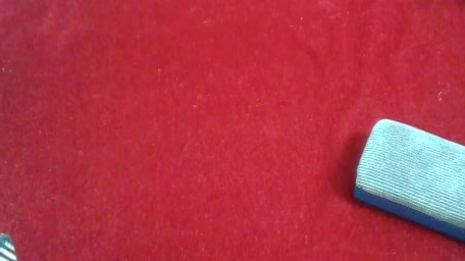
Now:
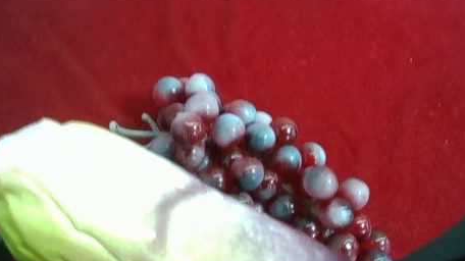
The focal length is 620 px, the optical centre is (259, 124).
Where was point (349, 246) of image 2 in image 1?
out of view
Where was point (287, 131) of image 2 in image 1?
out of view
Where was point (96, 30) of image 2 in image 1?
out of view
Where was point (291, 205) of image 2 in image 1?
out of view
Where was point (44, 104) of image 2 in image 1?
out of view
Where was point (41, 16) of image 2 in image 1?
out of view
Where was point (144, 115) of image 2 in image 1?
out of view
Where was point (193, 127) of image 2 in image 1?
out of view
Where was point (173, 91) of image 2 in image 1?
out of view
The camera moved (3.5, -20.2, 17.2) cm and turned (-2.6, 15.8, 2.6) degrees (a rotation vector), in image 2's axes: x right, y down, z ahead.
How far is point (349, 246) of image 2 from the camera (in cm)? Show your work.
In image 1: out of view, so can't triangulate
Estimated depth ≈ 32.9 cm
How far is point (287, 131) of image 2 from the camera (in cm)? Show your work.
In image 1: out of view, so can't triangulate
Estimated depth ≈ 35.9 cm
